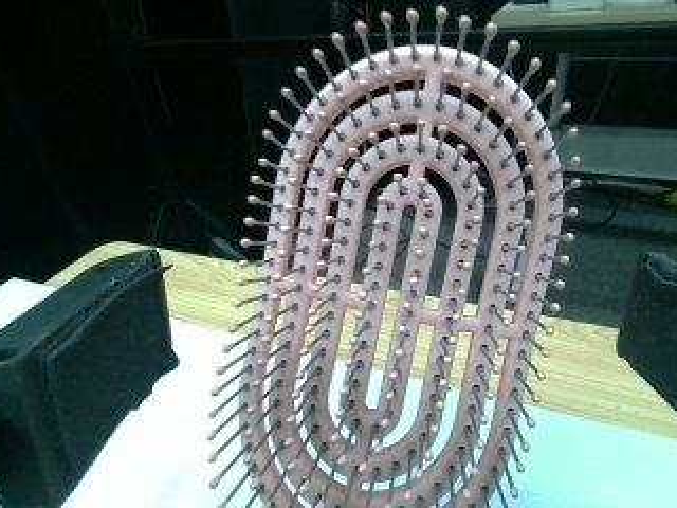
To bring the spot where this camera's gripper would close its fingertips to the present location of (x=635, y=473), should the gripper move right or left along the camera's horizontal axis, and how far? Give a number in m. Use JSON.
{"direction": "right", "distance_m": 0.127}

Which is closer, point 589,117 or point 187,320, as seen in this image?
point 187,320

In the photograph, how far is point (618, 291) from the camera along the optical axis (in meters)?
1.335

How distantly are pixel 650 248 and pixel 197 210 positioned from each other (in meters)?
1.458

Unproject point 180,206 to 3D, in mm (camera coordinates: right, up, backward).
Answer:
(-466, 141, -1380)

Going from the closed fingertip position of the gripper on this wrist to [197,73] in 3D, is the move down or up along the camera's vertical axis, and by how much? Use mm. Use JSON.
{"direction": "up", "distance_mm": 491}

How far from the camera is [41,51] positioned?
42.93 inches

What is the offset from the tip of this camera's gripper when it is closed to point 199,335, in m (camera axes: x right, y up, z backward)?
(-0.110, -0.051, -0.217)

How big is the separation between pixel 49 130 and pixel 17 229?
0.831ft

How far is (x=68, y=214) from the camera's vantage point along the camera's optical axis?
122.8 centimetres

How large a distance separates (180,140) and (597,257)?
1.358 meters

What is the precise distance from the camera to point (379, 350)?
29.6 centimetres

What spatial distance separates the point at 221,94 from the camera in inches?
49.63

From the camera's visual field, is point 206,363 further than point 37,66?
No

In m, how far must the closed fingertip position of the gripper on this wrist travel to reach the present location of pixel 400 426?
0.163

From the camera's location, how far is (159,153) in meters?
1.301

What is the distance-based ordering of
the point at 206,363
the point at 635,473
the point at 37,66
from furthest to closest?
the point at 37,66 > the point at 206,363 > the point at 635,473

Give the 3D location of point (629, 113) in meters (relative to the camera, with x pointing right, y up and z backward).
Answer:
(0.883, 0.427, -1.354)

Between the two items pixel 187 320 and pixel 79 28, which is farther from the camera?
pixel 79 28

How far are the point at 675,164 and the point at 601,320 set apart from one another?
0.519 meters

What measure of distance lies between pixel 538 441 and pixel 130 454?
218mm

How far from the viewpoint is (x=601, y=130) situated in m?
1.344

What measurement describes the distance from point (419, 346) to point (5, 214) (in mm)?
1137

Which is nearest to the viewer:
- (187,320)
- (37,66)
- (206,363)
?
(206,363)

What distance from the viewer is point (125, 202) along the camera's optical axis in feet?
4.537

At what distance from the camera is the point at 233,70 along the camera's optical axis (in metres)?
1.215

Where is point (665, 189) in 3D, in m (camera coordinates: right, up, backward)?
(1.234, 0.244, -1.680)
